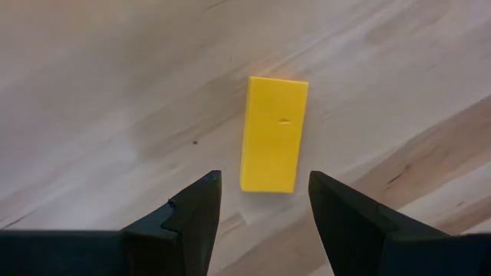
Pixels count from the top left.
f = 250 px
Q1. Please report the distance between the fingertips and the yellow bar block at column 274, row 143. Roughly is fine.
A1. 0.03 meters

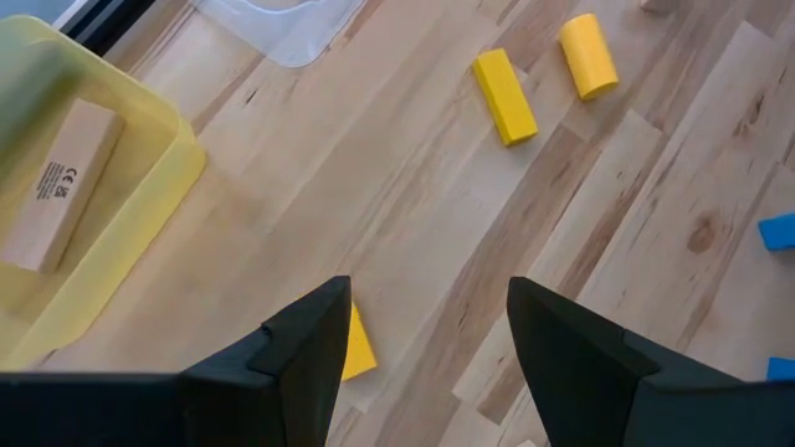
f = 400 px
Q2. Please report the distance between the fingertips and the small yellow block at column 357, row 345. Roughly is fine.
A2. 0.19 meters

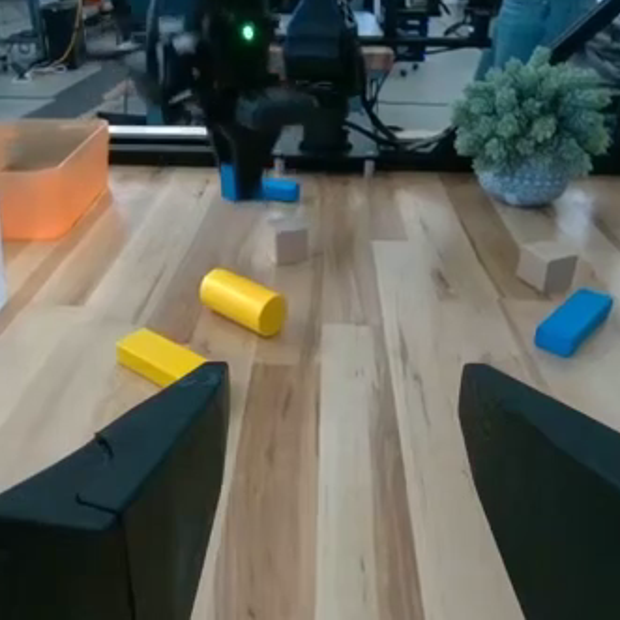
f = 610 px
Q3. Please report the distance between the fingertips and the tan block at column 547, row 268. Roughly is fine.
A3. 0.40 meters

